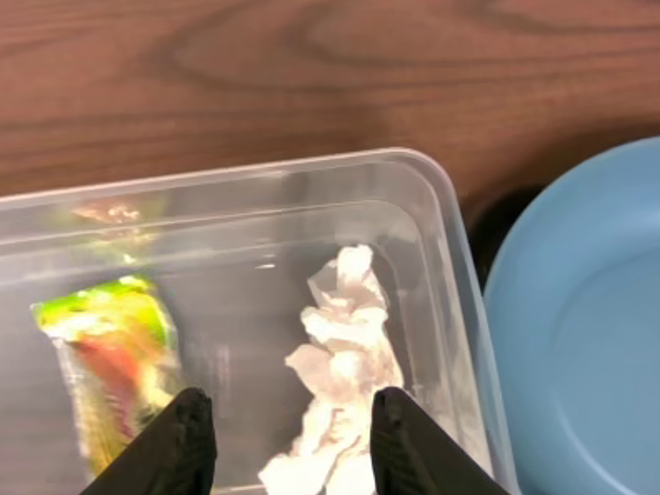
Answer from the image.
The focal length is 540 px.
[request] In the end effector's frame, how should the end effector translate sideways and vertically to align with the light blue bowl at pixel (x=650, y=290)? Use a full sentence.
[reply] It's 177 millimeters right and 71 millimeters down in the gripper's frame.
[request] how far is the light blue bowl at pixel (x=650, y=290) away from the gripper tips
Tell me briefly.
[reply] roughly 243 millimeters
